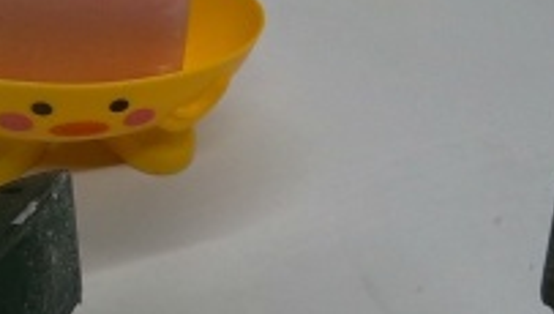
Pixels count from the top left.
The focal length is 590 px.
I want to know how far point column 350, row 307 is from point column 121, row 91. Use centimeters. Number only. -> 10.3
Give me the range from the camera to point column 350, row 307. Use centimeters. Number only. -> 19.9
I'd like to know which is nearer the camera: point column 20, row 86 or point column 296, row 255. -> point column 20, row 86
Please tell me the depth of point column 121, row 91 as seen from the camera. Use centimeters. Number only. -> 16.5
Between point column 91, row 102 and point column 85, row 116, how far is it (centimeters)? Number only. -> 0.6
So how far away from us is point column 85, row 116 in this picture (centimeters)? Number only. -> 16.8
